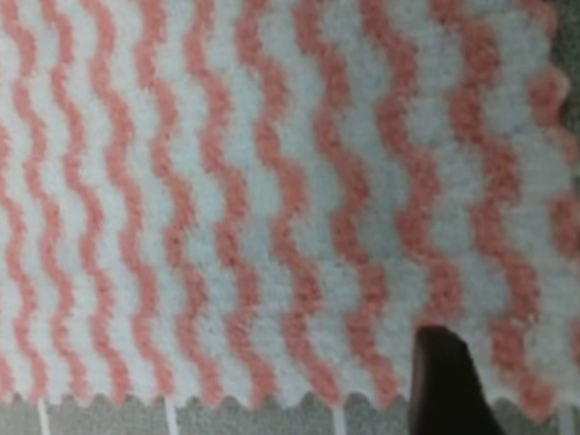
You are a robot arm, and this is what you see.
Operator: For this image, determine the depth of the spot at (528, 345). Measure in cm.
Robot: 13.3 cm.
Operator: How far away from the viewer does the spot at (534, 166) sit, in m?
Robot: 0.129 m.
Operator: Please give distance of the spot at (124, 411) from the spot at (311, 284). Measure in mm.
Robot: 70 mm.
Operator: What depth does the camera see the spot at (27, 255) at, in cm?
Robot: 19.8 cm.
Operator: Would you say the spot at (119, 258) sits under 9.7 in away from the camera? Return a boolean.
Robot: True
